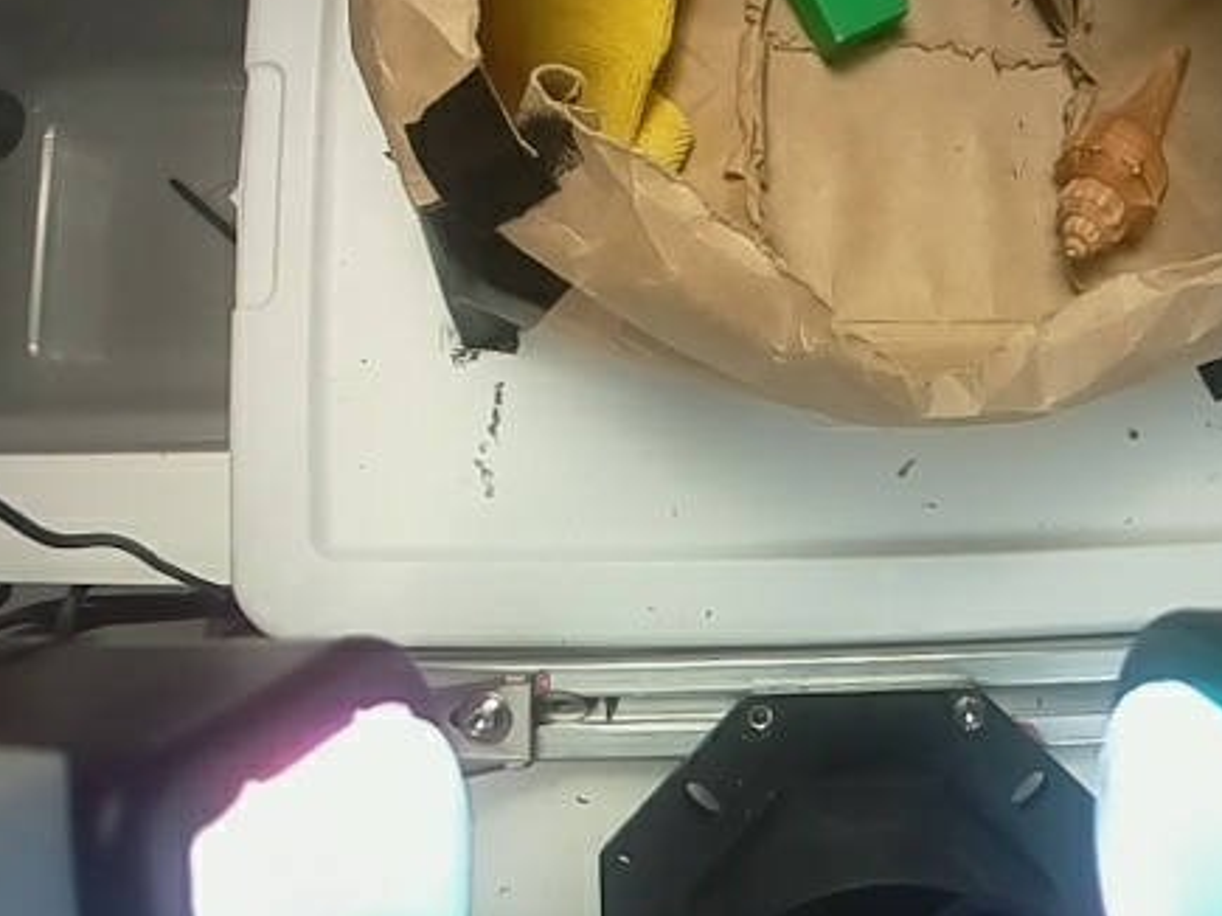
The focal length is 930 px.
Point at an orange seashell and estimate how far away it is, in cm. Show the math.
Position in the image: (1125, 169)
Endpoints: (1065, 148), (1168, 164)
Apparent size = sqrt((1168 - 1065)**2 + (164 - 148)**2) = 104 px
Real size ~ 3.0 cm
Distance from the camera = focal length * real size / apparent size = 930 * 3.0 / 104 = 26.8 cm
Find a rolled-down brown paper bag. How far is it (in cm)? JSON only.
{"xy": [816, 344], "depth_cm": 16.2}
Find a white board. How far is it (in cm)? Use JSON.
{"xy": [734, 504], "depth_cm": 28.2}
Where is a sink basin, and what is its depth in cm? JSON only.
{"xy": [60, 220], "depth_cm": 38.1}
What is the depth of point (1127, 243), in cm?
27.9
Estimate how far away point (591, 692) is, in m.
0.28
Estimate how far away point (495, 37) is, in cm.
26.9
